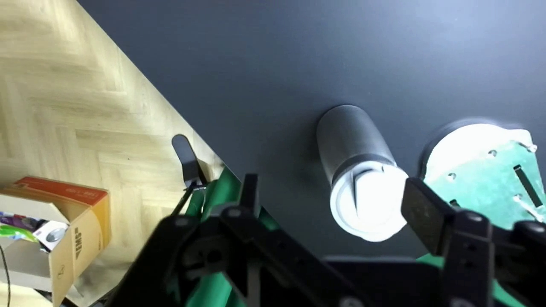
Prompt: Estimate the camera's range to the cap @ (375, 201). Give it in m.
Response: 0.311 meters.

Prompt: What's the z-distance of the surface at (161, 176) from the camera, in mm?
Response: I'd estimate 1470 millimeters.

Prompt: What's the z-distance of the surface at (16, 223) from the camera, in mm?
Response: The surface at (16, 223) sits about 1336 millimeters away.

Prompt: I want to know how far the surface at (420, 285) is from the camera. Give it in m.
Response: Roughly 0.086 meters from the viewpoint.

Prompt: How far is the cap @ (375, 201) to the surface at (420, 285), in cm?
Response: 23.3 centimeters

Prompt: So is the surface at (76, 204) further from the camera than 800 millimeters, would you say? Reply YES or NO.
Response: YES

